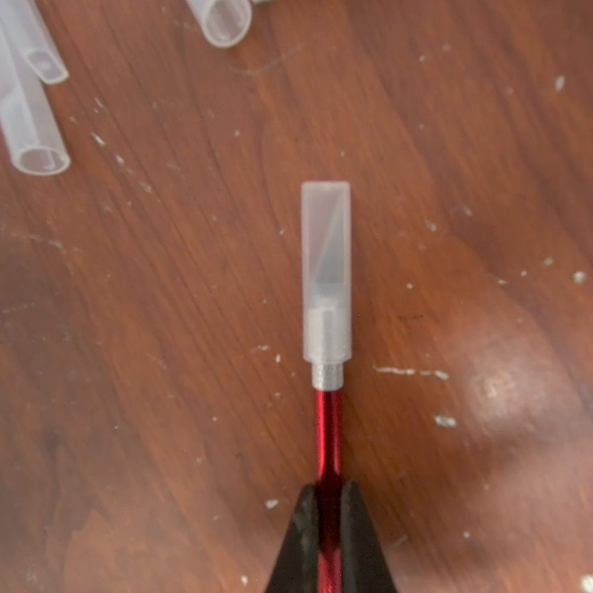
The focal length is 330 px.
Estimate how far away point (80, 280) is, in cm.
10.3
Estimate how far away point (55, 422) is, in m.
0.11
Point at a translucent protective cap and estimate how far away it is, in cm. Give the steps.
Pixel: (321, 352)
Edge pixels: (303, 273), (351, 273)
Size in pixels = 351 - 303 = 48 px
True size ~ 1.2 cm
Distance = focal length * true size / size in pixels = 330 * 1.2 / 48 = 8.2 cm
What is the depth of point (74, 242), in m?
0.10
